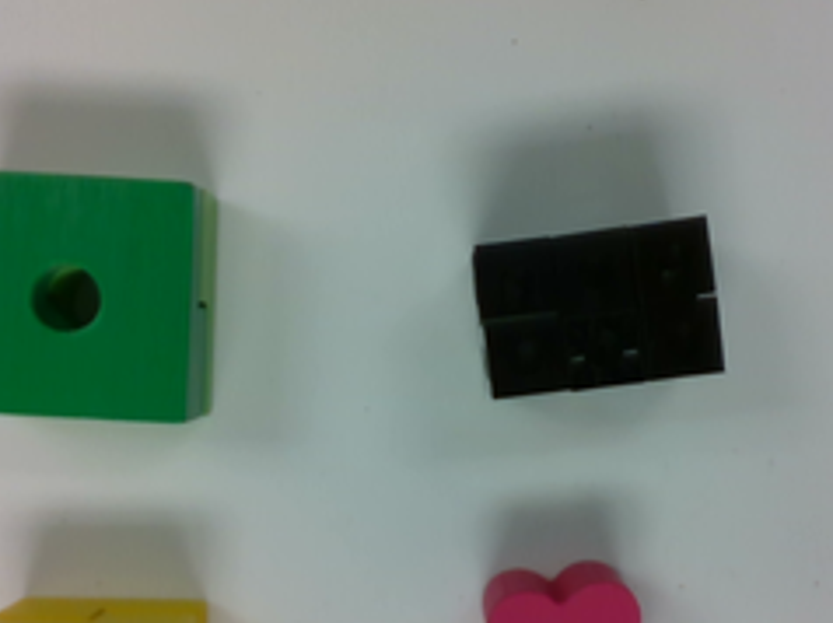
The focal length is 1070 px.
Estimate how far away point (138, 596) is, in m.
0.30
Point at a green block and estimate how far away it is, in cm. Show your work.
Position in the image: (78, 278)
Endpoints: (73, 414), (83, 176)
Size in the image = sqrt((83 - 73)^2 + (414 - 176)^2) = 238 px
Physical size ≈ 5.8 cm
Depth = focal length * physical size / size in the image = 1070 * 5.8 / 238 = 26.1 cm
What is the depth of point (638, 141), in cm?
29.5
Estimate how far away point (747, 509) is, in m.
0.30
